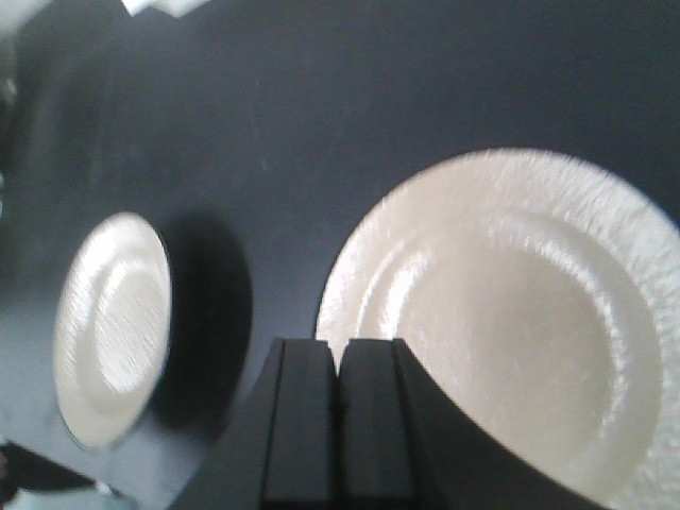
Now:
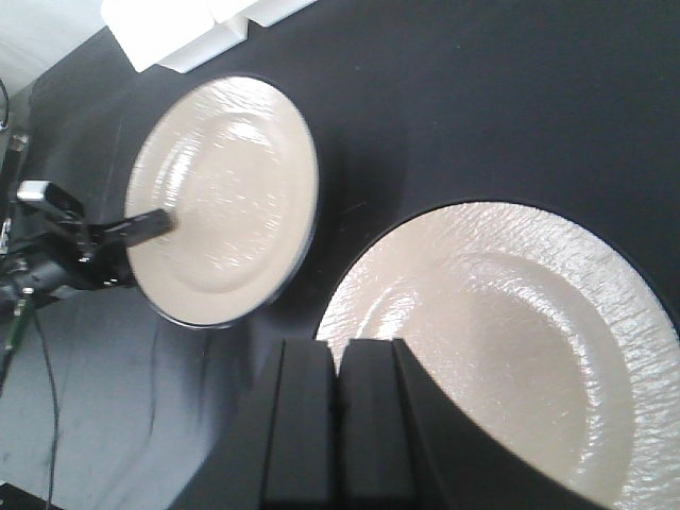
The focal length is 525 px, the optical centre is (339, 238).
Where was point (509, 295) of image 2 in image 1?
[530, 251]
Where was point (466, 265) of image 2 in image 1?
[485, 219]
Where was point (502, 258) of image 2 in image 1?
[523, 213]
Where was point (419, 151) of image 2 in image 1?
[432, 100]
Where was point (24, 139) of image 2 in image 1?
[12, 87]
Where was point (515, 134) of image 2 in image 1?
[539, 81]
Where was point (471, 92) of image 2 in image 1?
[491, 36]
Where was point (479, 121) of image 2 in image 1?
[499, 67]
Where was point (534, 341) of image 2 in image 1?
[555, 300]
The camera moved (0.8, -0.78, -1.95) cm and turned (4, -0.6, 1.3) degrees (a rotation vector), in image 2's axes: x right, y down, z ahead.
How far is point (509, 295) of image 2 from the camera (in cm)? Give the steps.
In image 1: (530, 251)
Lens distortion: small
Corrected for the turn = (530, 251) rotated by (-4, 0.6, -1.3) degrees = (538, 283)
Parallax in x = 538 - 509 = 29 px
Pixels from centre = 538 - 339 = 199 px
Depth = (focal length * move right - pixels from centre * move ahead) / parallax = (525 * 0.8 - 199 * (-1.95)) / 29 = (420 - (-388.05)) / 29 = 808.05 / 29 = 27.9 cm
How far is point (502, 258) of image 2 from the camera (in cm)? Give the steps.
In image 1: (523, 213)
Lens distortion: small
Corrected for the turn = (523, 213) rotated by (-4, 0.6, -1.3) degrees = (529, 245)
Parallax in x = 529 - 502 = 27 px
Pixels from centre = 529 - 339 = 190 px
Depth = (focal length * move right - pixels from centre * move ahead) / parallax = (525 * 0.8 - 190 * (-1.95)) / 27 = (420 - (-370.5)) / 27 = 790.5 / 27 = 29.3 cm
